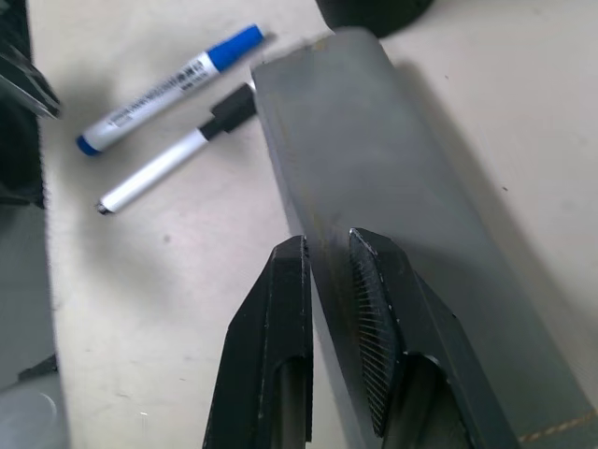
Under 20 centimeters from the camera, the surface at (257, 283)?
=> Yes.
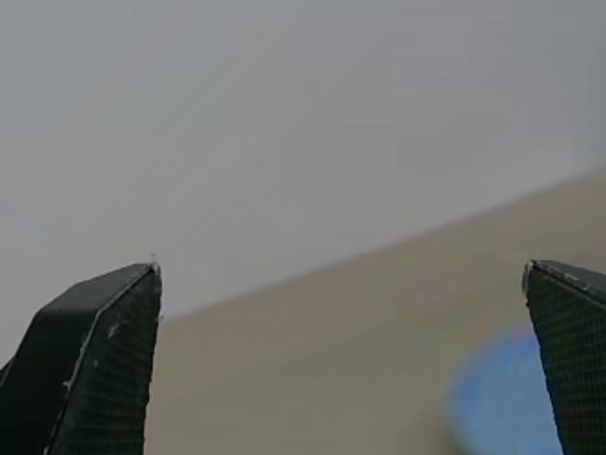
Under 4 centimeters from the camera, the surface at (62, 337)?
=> No.
